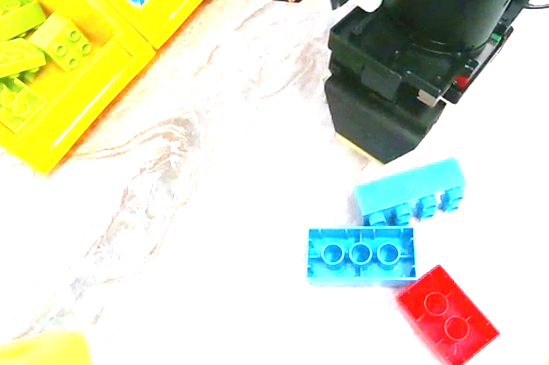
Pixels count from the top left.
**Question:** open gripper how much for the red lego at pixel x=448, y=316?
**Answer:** 3.3cm.

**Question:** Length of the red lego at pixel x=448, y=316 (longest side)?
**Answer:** 4.7cm.

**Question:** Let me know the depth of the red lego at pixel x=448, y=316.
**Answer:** 24.7cm.

